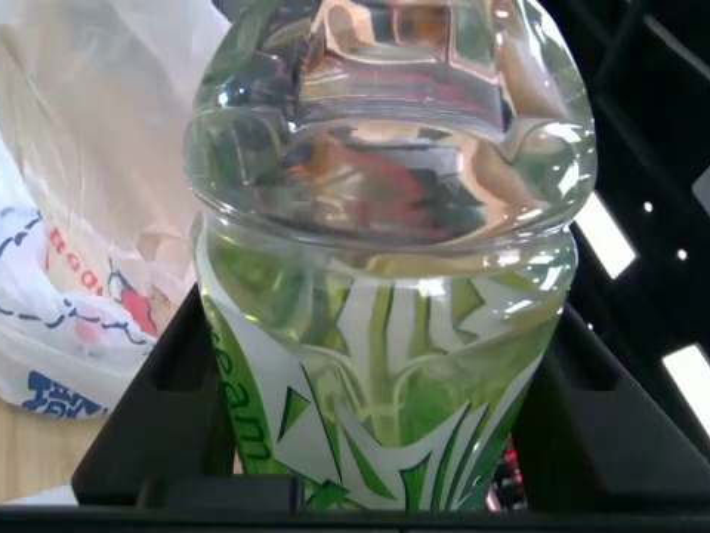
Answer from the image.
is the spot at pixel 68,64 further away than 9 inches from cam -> Yes.
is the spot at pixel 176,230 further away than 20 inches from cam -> No.
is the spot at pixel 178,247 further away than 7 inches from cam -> Yes.
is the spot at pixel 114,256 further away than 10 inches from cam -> Yes.
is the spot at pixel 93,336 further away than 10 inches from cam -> No.
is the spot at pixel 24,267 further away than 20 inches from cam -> No.
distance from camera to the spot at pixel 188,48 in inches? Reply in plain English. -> 12.8 inches or so.
